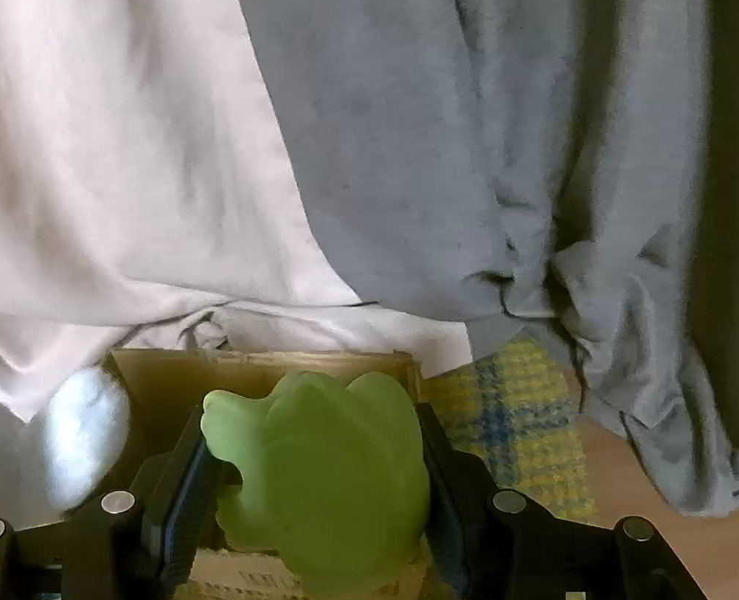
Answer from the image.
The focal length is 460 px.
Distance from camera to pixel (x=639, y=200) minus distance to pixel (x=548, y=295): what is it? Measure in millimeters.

about -178 mm

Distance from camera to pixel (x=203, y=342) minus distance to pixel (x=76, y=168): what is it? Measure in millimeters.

about 162 mm

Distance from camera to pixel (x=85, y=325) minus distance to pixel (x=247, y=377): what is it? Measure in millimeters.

about 99 mm

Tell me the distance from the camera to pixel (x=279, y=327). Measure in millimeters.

about 481 mm

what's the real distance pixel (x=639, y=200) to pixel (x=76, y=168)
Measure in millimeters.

about 455 mm

